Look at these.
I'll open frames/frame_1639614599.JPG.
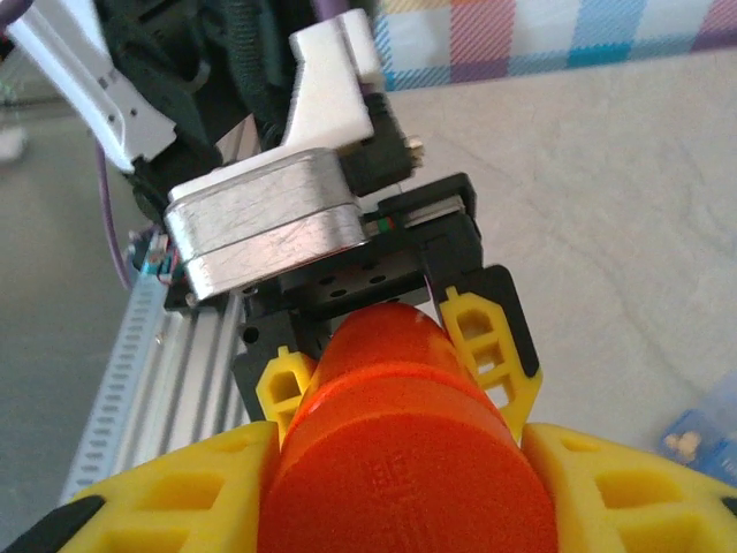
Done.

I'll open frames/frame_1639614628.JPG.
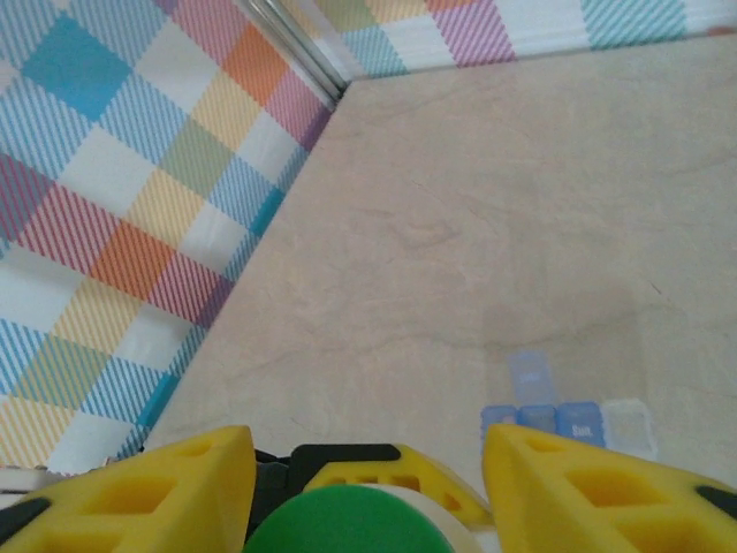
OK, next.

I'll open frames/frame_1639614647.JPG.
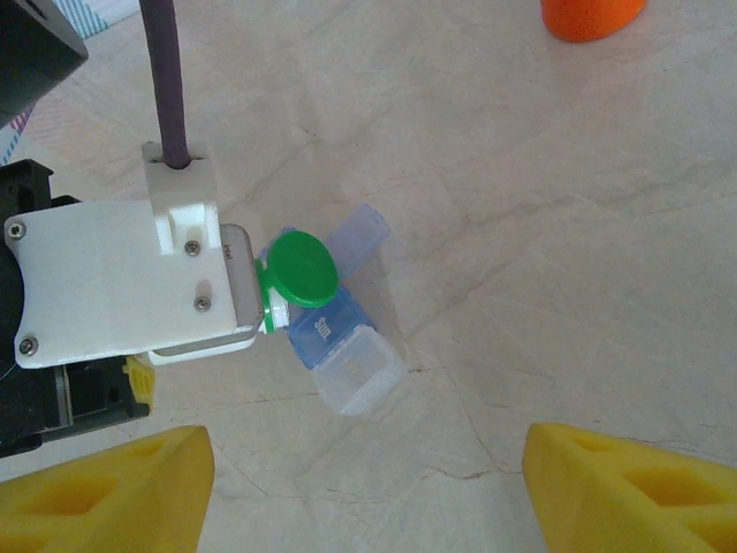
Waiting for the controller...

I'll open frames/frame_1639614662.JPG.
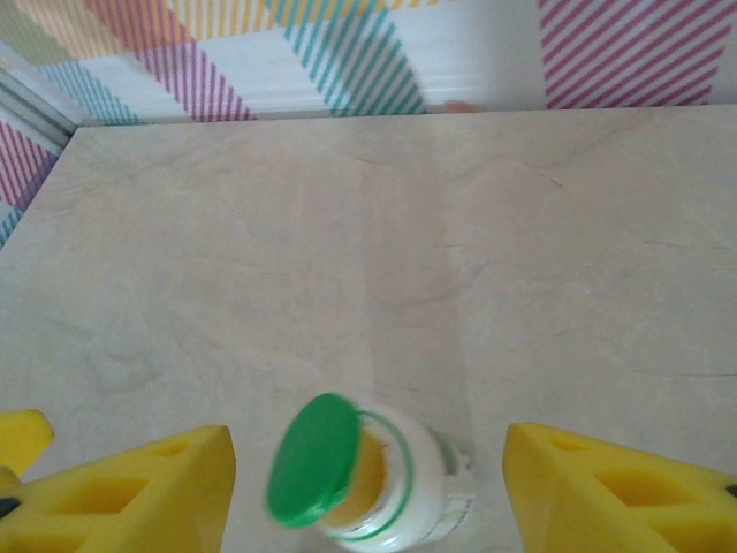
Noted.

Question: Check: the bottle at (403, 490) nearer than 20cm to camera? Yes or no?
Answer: yes

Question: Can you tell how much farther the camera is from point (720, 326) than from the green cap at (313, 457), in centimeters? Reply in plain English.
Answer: Looks like 7.3cm.

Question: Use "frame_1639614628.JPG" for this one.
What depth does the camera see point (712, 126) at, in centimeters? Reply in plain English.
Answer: Maybe 37.3cm.

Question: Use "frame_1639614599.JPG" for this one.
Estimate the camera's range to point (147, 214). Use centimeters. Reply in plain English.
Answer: 44.0cm.

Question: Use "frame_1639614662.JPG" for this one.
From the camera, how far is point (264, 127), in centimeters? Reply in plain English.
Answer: Its depth is about 40.6cm.

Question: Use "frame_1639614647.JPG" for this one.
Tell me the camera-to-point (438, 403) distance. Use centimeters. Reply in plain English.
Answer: The camera is 21.4cm from point (438, 403).

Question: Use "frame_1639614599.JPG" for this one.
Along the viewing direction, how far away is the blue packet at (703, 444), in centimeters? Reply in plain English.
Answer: The depth is 33.6cm.

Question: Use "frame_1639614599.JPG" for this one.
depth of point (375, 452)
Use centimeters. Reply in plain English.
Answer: About 6.4cm from the camera.

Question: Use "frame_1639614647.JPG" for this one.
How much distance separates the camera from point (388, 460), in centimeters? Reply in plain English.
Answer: That's 21.5cm.

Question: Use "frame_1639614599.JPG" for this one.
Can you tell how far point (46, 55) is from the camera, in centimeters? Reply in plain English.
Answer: Approximately 32.7cm.

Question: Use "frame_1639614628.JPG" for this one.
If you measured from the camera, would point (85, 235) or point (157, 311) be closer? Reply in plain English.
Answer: Pretty sure it's point (85, 235).

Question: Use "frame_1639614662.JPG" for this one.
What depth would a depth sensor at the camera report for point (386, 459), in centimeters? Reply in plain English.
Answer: 14.1cm, roughly.

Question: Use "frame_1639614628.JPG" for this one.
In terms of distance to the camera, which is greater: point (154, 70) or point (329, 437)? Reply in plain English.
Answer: Point (154, 70), by depth.

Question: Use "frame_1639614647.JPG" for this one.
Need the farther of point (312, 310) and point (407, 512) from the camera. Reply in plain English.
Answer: That's point (312, 310).

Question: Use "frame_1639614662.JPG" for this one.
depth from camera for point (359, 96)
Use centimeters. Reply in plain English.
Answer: Maybe 35.5cm.

